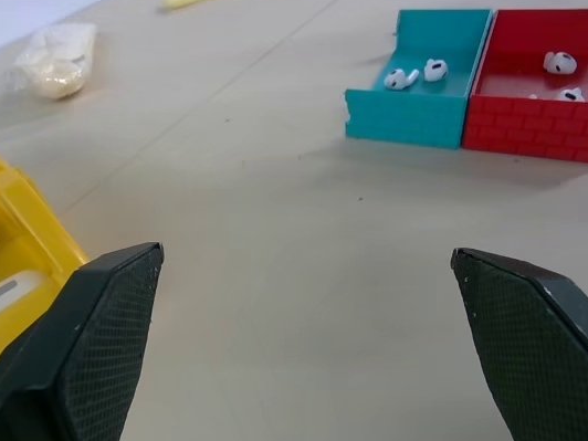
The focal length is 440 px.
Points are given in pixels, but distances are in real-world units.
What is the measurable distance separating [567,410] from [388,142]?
24.4 cm

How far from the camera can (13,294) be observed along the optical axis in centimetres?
19.1

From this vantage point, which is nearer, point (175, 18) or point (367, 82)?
point (367, 82)

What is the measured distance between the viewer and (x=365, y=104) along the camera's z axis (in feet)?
0.923

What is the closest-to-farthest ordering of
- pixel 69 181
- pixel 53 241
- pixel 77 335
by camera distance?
1. pixel 77 335
2. pixel 53 241
3. pixel 69 181

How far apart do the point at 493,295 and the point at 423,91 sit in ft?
0.904

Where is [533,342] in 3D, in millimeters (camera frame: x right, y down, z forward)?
(39, 20, 72)

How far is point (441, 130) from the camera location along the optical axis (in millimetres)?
268

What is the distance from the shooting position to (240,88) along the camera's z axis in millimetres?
402

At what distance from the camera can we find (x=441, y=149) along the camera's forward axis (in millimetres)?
278

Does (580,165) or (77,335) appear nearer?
(77,335)

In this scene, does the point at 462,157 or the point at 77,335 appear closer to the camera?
the point at 77,335

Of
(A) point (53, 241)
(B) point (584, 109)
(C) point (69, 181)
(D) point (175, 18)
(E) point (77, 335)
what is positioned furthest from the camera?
(D) point (175, 18)

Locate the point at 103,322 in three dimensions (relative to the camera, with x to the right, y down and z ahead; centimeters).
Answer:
(-2.9, 1.6, 6.5)

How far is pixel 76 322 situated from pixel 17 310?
125 mm

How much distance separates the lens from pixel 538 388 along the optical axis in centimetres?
7.0

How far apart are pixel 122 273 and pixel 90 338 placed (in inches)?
0.62

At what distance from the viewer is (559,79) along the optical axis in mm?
313

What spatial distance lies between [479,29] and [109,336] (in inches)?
14.34

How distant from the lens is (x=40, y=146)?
37.5 centimetres

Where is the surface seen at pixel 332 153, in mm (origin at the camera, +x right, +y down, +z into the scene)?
(25, -45, 294)

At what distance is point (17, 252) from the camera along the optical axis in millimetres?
244

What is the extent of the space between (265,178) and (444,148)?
0.376ft
